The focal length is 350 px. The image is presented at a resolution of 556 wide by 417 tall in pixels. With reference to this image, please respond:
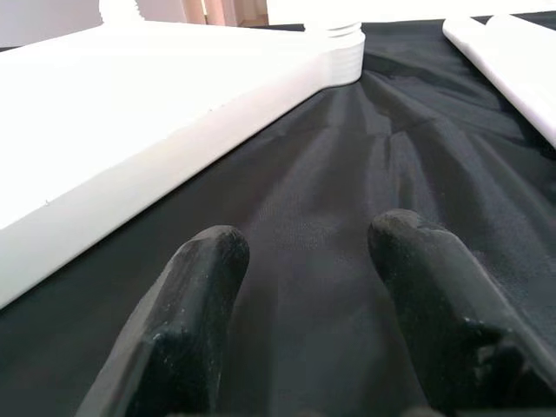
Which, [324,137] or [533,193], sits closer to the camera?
[533,193]

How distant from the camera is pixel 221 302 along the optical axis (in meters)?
0.078

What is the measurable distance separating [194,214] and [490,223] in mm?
131

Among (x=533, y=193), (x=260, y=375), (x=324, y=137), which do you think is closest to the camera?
(x=260, y=375)

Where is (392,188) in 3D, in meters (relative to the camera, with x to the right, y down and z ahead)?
(0.055, -0.008, 0.171)

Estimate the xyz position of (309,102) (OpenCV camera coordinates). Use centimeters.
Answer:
(2.3, -7.7, 26.4)

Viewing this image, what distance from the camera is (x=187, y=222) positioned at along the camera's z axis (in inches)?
6.72

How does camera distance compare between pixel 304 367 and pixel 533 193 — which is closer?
pixel 304 367

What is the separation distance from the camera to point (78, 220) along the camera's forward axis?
15.4cm

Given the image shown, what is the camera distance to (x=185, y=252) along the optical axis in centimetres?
8.2

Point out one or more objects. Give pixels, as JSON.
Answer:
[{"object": "legs", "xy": [512, 52]}]

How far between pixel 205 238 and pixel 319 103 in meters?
0.197

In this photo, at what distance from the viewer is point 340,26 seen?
10.26 inches

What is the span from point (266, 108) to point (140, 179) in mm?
99

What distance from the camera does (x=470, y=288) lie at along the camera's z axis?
0.062 meters

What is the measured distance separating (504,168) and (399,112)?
84 millimetres

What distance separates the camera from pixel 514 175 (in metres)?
0.162

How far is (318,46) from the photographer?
26.9cm
